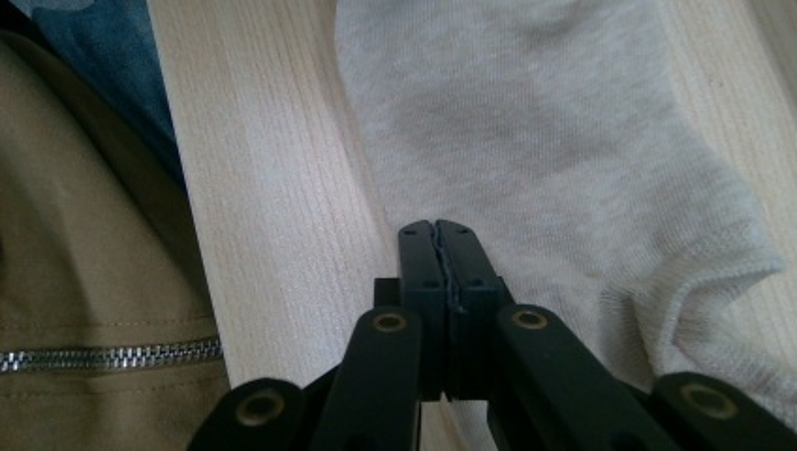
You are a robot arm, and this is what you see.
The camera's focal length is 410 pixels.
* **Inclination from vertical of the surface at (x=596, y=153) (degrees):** 90 deg
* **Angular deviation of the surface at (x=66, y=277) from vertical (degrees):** 84 deg
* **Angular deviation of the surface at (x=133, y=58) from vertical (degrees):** 85 deg
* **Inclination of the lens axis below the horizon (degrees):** 82 deg
